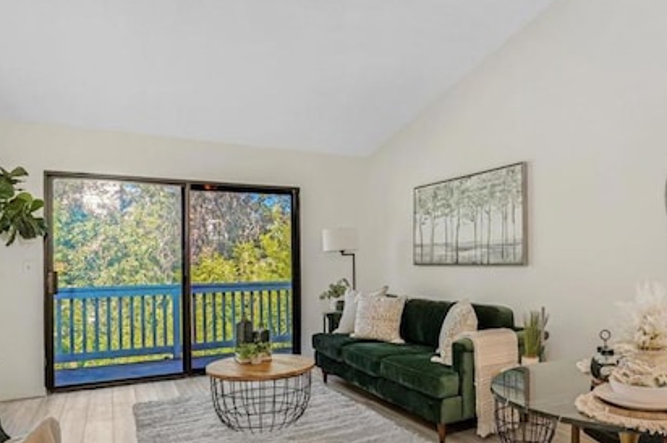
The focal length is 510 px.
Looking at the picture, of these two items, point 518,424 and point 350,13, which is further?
point 350,13

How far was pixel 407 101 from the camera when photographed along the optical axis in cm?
521

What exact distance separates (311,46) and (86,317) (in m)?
3.65

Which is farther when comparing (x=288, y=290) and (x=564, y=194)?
(x=288, y=290)

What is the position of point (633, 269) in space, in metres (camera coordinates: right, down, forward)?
(1.96, 0.31, 3.05)

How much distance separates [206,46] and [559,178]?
2914mm

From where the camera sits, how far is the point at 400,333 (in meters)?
4.76

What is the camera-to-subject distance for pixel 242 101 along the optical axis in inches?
201

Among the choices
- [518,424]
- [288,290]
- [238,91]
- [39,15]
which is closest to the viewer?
[518,424]

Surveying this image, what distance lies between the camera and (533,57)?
3966 millimetres

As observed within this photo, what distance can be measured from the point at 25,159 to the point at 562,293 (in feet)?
15.9

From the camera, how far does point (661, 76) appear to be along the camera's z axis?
9.81 ft

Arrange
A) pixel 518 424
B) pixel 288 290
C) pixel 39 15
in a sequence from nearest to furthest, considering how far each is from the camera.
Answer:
pixel 518 424 < pixel 39 15 < pixel 288 290

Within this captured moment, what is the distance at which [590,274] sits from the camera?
3354 millimetres

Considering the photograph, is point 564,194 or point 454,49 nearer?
point 564,194

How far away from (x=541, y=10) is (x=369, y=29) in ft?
4.38

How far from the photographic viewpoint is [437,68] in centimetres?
467

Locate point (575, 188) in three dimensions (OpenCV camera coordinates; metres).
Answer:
(1.77, -0.25, 3.53)

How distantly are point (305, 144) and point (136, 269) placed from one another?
7.44 ft

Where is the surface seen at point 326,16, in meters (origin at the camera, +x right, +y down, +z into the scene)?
(-0.03, -1.52, 4.01)

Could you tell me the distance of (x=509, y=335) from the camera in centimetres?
340

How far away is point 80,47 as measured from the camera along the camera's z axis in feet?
13.9

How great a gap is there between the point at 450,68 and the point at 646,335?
362cm
